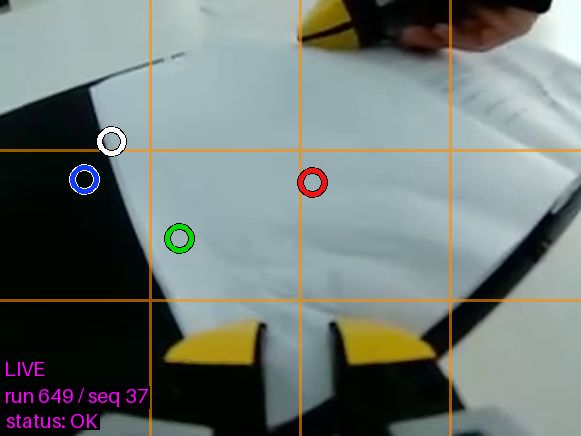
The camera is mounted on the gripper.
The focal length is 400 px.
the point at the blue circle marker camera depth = 19.9cm
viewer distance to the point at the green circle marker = 16.5cm
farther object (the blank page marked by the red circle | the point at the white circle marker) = the point at the white circle marker
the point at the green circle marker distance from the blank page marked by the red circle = 6.6cm
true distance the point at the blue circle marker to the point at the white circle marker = 3.7cm
